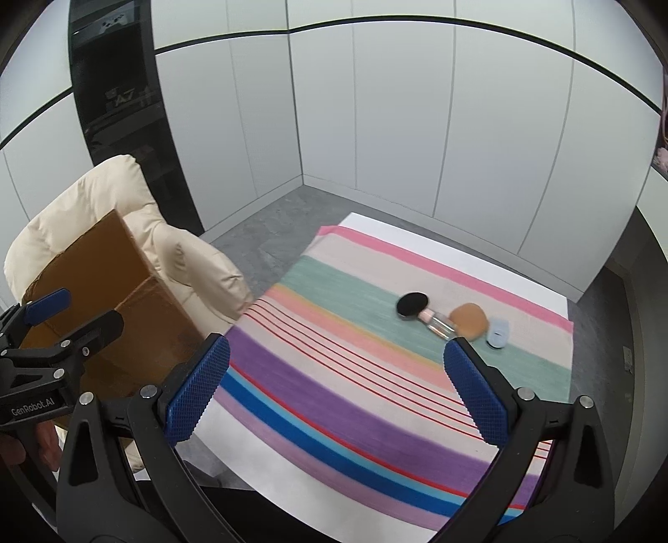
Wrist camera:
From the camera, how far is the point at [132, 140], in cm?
about 72.0 centimeters

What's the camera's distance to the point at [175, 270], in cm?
about 48.0 centimeters

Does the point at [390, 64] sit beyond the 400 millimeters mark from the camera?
yes

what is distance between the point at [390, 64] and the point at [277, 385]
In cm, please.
about 118.7 centimeters

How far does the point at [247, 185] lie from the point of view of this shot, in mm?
about 1326 millimeters

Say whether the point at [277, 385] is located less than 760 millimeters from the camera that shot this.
yes

